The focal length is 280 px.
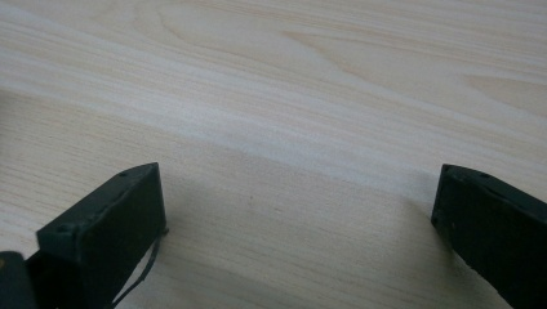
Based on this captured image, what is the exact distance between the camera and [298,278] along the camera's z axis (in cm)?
8.9

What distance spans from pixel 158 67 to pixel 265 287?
10.6 centimetres

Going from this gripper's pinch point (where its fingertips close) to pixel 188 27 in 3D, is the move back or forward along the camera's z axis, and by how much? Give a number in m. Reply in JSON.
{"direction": "forward", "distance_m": 0.030}

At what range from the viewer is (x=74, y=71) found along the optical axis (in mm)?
130

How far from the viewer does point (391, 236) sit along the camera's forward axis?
0.095 meters

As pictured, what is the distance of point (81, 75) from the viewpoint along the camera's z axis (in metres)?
0.128

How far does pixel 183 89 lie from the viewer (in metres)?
0.124

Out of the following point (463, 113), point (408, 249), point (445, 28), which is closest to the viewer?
point (408, 249)

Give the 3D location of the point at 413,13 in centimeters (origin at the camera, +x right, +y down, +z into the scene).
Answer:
(7.5, -7.6, 14.8)

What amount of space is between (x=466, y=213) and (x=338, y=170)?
4.3 cm

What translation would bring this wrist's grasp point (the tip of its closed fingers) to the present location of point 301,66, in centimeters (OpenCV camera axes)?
(0.4, -5.0, 1.8)

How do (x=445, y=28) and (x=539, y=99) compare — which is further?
(x=445, y=28)

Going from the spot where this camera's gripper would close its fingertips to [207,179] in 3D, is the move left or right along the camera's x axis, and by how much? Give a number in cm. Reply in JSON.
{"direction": "left", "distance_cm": 3.3}

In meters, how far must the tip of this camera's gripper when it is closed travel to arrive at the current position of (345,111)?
0.035

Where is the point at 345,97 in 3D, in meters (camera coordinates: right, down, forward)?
(0.032, -0.026, 0.122)

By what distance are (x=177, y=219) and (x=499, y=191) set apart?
94 millimetres

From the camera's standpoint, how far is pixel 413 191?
0.102 m

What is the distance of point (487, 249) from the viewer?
7.0 cm

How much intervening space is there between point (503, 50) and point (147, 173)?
16.8cm

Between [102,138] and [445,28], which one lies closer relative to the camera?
[102,138]

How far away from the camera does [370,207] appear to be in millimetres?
100

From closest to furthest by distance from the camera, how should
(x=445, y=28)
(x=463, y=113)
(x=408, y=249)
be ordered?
(x=408, y=249)
(x=463, y=113)
(x=445, y=28)

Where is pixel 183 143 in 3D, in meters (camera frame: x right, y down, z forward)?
(-0.035, -0.005, 0.112)

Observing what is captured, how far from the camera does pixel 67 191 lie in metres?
0.102

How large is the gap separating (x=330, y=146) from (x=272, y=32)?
70 millimetres

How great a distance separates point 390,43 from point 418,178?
0.072 metres
